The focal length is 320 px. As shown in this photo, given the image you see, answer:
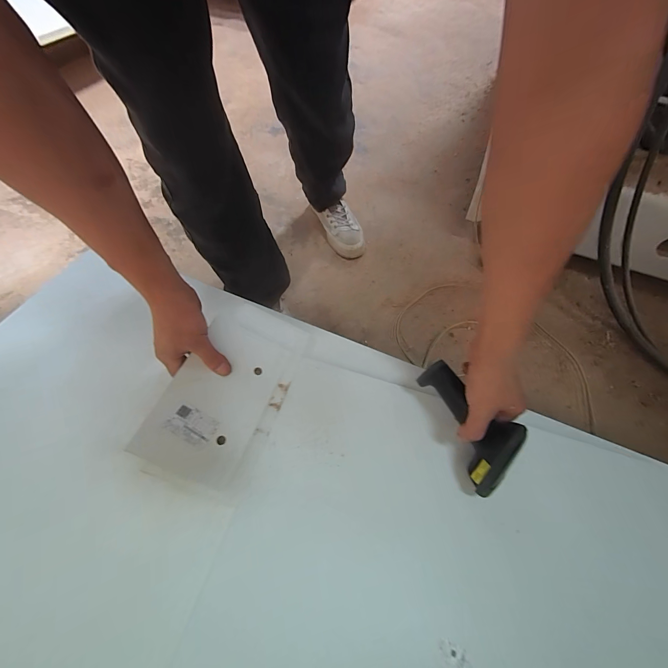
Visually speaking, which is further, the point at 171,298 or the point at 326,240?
the point at 326,240

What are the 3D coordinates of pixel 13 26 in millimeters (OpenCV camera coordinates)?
(-234, -225, 233)

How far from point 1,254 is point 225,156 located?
0.879 meters

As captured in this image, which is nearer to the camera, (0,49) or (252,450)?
(0,49)

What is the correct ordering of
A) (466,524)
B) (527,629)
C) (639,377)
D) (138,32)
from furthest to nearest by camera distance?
(639,377) > (466,524) > (527,629) > (138,32)

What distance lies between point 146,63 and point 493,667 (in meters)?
0.827

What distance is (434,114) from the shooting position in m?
1.409

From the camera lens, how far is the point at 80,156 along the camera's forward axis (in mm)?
276

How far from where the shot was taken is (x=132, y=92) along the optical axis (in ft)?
1.102

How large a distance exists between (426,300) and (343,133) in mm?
436

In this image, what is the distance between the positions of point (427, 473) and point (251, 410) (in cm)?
34.5

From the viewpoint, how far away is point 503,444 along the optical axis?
1.197 feet

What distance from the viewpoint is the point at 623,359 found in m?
0.756

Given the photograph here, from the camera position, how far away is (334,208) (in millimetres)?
904

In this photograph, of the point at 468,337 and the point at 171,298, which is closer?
the point at 171,298

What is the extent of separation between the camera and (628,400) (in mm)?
700

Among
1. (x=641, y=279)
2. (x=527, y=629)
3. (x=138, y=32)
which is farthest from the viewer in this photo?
(x=641, y=279)

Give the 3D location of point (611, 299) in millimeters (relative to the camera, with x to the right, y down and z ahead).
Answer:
(630, -80, 727)

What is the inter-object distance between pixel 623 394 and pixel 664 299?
412 mm

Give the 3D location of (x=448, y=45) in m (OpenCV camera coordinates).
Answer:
(0.669, -1.682, 1.864)

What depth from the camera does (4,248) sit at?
2.895ft

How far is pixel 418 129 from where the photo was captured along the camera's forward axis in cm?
135.8

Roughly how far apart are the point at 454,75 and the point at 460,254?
4.482ft
